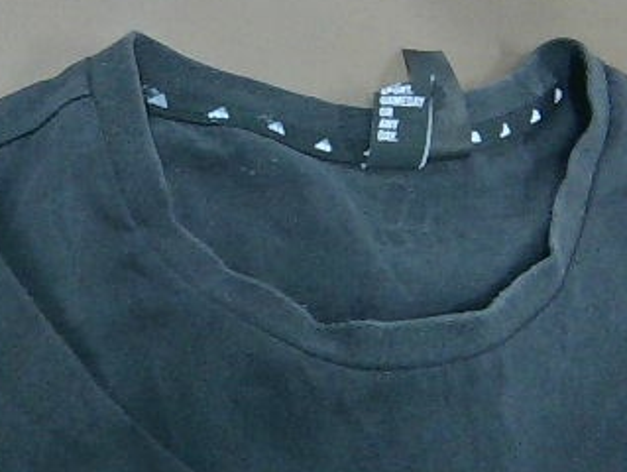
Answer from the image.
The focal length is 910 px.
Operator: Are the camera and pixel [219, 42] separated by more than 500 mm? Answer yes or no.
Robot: no
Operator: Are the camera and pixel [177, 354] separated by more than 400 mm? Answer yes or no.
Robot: no
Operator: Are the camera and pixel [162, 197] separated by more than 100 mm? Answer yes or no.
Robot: yes
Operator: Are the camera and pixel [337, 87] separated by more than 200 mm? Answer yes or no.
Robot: yes
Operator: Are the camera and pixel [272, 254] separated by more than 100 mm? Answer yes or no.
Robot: yes
